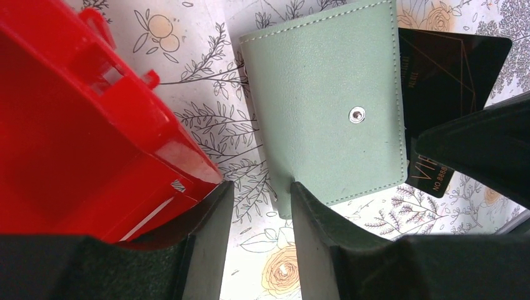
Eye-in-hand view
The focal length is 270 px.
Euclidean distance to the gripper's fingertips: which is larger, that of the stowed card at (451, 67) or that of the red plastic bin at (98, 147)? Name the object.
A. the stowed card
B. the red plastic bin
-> A
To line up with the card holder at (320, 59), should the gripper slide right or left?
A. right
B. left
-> A
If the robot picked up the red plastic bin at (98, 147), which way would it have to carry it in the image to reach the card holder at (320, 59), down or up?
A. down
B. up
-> B
